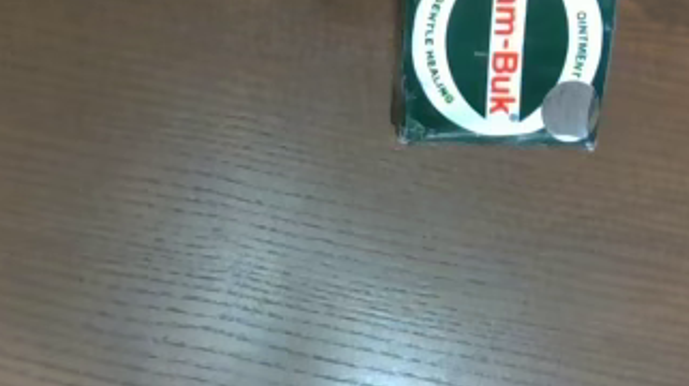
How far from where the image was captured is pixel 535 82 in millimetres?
204

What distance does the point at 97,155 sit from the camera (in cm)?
24.2

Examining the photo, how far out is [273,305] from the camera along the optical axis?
251 millimetres

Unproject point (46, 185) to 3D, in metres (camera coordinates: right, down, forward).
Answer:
(-0.104, -0.002, 0.245)

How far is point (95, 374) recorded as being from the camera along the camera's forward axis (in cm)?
26.1

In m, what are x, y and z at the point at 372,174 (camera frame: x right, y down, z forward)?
(0.010, -0.006, 0.238)

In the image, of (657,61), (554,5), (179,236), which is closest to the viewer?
(554,5)

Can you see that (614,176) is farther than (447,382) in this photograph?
No

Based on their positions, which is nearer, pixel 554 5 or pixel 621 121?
pixel 554 5

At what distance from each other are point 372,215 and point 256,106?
54mm

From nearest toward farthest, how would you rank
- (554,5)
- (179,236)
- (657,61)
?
(554,5) < (657,61) < (179,236)

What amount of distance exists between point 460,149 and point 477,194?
0.017 m

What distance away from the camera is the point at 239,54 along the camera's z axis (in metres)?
0.231

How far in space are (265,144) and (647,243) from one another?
0.447 ft

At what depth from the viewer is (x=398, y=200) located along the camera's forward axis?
0.240m

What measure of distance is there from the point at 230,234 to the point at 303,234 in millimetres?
26

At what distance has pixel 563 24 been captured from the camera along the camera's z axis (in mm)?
201

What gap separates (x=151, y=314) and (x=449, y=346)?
4.32 inches

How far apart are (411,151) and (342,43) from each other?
0.137ft

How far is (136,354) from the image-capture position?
259 mm

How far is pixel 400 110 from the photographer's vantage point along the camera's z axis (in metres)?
0.210

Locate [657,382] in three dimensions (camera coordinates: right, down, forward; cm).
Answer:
(11.6, 7.0, 25.1)
